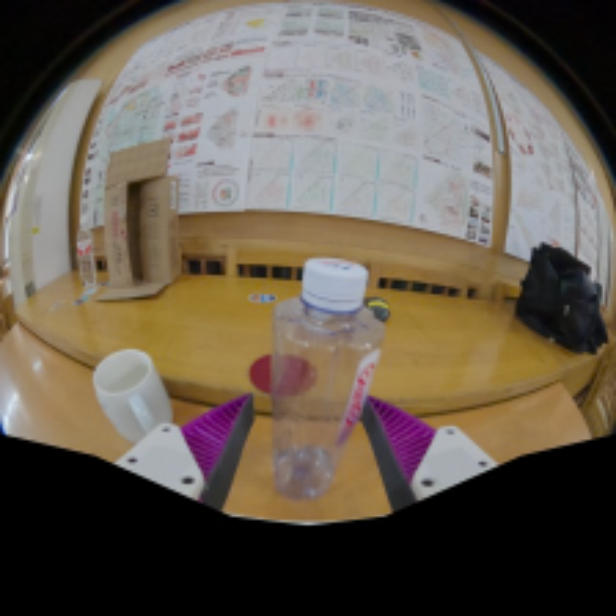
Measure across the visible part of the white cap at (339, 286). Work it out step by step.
Actual span ≈ 2.9 cm
Opposite edges: (303, 286), (364, 286)
Apparent span = 364 - 303 = 61 px
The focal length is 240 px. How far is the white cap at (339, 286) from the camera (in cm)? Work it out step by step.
Distance = focal length × actual span / apparent span = 240 × 2.9 / 61 = 11.4 cm
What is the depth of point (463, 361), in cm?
35.8
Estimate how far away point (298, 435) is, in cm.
14.0
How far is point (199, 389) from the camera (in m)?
0.28
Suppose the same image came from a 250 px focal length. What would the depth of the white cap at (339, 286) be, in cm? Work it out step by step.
Distance = focal length × actual span / apparent span = 250 × 2.9 / 61 = 11.9 cm
